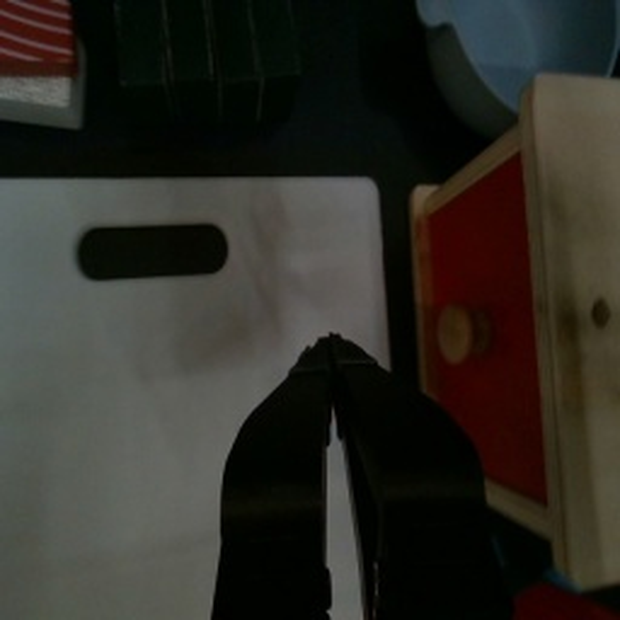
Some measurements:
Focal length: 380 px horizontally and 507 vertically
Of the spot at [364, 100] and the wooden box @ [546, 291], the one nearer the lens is the wooden box @ [546, 291].
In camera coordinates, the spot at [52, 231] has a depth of 0.201 meters.
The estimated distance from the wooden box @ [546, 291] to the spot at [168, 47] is 0.194 meters.
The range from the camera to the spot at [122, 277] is 0.207 meters.
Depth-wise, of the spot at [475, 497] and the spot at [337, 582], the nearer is the spot at [475, 497].
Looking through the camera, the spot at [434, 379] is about 0.227 meters away.
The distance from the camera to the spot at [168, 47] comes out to 0.191 meters.
